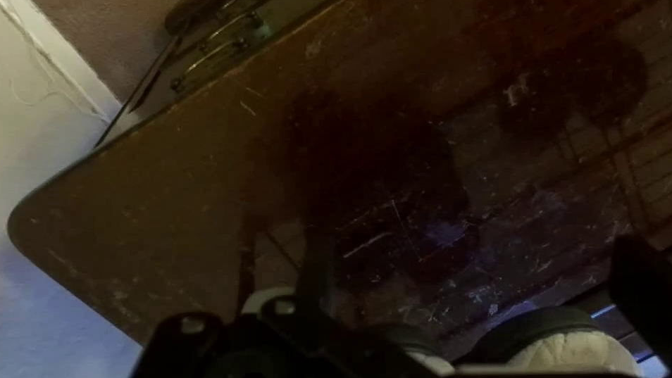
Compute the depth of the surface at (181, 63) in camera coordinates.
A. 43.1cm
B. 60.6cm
B. 60.6cm
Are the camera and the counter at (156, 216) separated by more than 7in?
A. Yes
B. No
A. Yes
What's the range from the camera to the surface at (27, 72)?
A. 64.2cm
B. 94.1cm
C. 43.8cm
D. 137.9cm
B. 94.1cm
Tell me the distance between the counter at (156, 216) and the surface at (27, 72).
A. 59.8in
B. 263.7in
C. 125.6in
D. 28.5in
D. 28.5in
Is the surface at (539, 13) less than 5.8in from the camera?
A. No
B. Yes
A. No
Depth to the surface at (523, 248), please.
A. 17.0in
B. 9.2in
A. 17.0in
